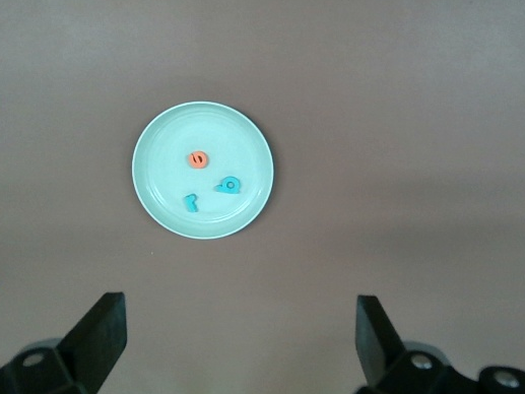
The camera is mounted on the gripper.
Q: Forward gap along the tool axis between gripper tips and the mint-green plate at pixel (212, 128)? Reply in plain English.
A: The forward distance from the fingertips along the gripper's pointing direction to the mint-green plate at pixel (212, 128) is 16.1 in.
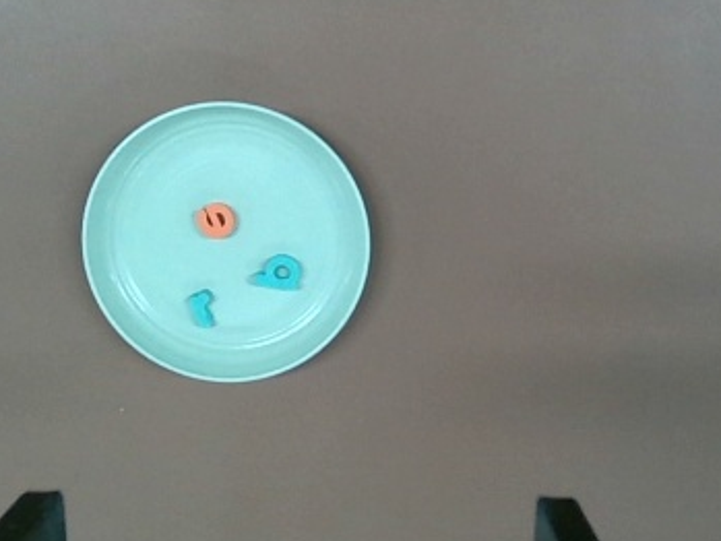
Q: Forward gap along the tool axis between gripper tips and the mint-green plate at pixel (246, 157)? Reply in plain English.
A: The forward distance from the fingertips along the gripper's pointing direction to the mint-green plate at pixel (246, 157) is 16.1 in.
